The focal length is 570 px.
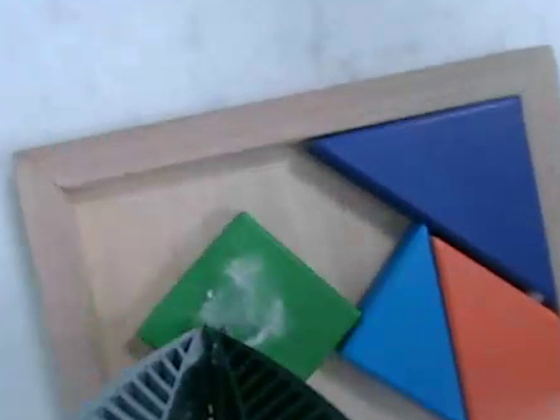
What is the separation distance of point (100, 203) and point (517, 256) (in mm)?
86

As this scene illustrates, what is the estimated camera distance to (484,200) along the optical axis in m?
0.121

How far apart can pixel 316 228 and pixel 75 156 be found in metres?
0.051

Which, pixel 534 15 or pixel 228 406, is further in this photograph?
pixel 534 15

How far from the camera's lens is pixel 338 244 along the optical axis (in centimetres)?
12.1

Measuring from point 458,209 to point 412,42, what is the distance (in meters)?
0.036

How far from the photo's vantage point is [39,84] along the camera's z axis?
0.379 ft

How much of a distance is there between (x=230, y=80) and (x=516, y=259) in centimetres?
6.9

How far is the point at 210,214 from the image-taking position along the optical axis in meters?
0.118

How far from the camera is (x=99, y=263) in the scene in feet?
0.378

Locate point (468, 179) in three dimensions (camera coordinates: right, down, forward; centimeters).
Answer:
(3.8, -0.6, 12.1)

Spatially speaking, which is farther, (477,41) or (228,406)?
(477,41)

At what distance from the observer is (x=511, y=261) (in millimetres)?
122

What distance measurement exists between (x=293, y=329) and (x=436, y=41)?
67 millimetres

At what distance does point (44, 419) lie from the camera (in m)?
0.117

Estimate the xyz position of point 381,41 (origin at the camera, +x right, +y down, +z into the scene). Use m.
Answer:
(0.021, -0.035, 0.125)

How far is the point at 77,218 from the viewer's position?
0.374 ft

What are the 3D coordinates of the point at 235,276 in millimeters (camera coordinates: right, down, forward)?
(-9, 13, 116)

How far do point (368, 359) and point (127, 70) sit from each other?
77 mm

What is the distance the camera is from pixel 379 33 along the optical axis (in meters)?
0.124
